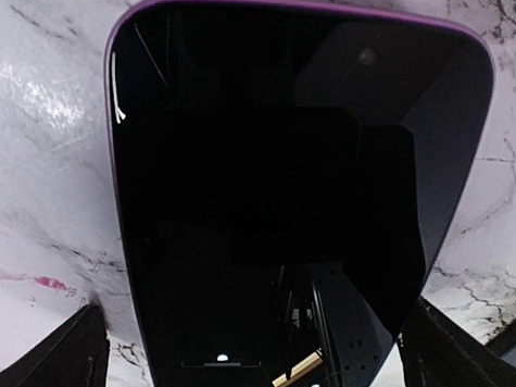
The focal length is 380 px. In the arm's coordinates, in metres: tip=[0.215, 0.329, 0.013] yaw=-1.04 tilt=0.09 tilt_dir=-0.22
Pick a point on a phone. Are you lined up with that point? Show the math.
Phone: pixel (293, 197)
Going straight down, the gripper lands at: (255, 329)
Gap right in the image ≈ 0.008 m
Gap up in the image ≈ 0.043 m
Image right, in the arm's axes = (cos(yaw), sin(yaw)) = (cos(-1.04), sin(-1.04)) = (0.506, -0.862)
Image up, in the arm's axes = (-sin(yaw), cos(yaw)) = (0.862, 0.506)
Move = gap right * image right + gap up * image up = 0.008 * (0.506, -0.862) + 0.043 * (0.862, 0.506) = (0.041, 0.015) m
Goal = tip + move = (0.215, 0.329) + (0.041, 0.015) = (0.256, 0.344) m
Length of the move = sqrt(0.041^2 + 0.015^2) = 0.044 m
Lined up (within 0.02 m)? 0.044 >= 0.02, so no
